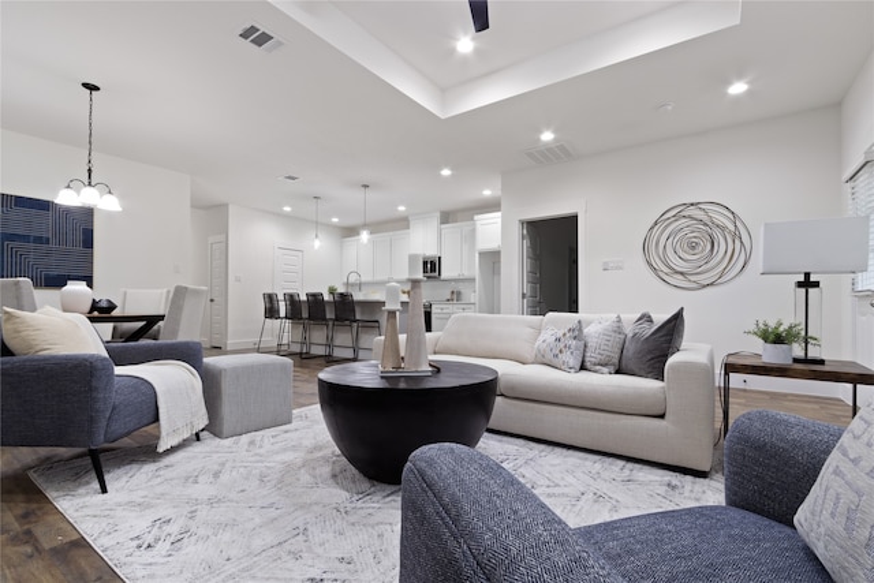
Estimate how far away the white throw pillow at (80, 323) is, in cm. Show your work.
Opposite edges: (43, 306), (108, 355)
True size ≈ 43.8 cm
Size in pixels = √((108 − 43)² + (355 − 306)²) = 81 px
Focal length ≈ 400 px
Depth = focal length × true size / size in pixels = 400 × 43.8 / 81 = 216.3 cm
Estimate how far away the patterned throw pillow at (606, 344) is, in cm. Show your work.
Opposite edges: (604, 317), (604, 374)
True size ≈ 35.7 cm
Size in pixels = 374 − 317 = 57 px
Depth = focal length × true size / size in pixels = 400 × 35.7 / 57 = 250.5 cm
